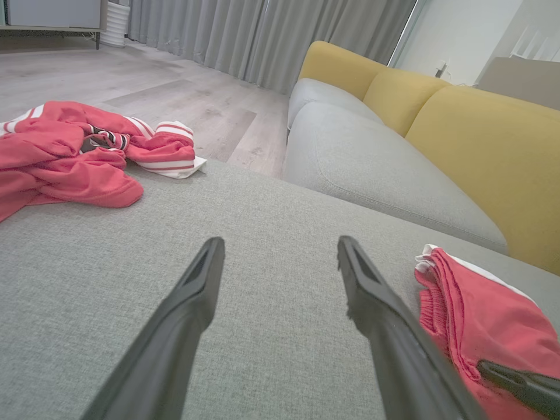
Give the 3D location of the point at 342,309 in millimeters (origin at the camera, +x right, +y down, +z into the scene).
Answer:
(56, 88, 247)

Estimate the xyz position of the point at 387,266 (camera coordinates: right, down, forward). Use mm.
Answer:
(124, 65, 323)

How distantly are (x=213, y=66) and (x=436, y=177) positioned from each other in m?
3.33

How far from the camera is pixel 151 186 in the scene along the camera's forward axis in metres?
0.32

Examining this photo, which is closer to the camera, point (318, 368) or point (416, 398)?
point (416, 398)

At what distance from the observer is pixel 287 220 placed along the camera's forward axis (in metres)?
0.34

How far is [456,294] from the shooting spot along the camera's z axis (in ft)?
0.81

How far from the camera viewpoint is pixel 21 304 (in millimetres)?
172

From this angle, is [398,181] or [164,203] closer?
[164,203]

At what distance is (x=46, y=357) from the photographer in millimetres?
154

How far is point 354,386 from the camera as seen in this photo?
19.4 cm

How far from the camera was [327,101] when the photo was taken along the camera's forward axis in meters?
1.62

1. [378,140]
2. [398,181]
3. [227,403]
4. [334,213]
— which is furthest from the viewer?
[378,140]

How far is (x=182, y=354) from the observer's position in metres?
0.07

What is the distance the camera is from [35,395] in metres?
0.14

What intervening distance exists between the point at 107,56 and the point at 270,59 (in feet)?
5.86

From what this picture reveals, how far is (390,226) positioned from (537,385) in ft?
0.88

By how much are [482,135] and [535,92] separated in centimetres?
51.6

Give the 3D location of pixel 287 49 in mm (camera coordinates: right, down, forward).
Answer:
(96, -1877, 3385)

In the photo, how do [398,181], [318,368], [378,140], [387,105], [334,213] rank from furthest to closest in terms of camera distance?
[387,105], [378,140], [398,181], [334,213], [318,368]

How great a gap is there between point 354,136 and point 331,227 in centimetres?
70.0

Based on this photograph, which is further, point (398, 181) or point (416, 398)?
point (398, 181)

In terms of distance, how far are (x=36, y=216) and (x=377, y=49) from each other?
3.87m
